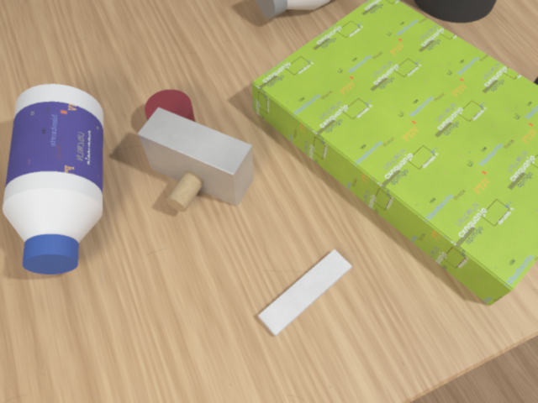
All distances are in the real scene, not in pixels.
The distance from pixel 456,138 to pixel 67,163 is 253mm.
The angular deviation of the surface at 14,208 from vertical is 41 degrees.
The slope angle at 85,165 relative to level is 57 degrees.
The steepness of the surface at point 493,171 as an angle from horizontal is 0 degrees.
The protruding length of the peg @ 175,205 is 24mm.
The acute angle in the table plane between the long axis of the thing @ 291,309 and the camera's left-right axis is 42 degrees.
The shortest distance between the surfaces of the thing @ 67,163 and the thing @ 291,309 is 113mm.
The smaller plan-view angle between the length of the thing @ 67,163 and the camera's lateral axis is 81 degrees.
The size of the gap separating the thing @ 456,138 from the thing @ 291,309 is 44mm.
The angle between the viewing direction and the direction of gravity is 29 degrees.
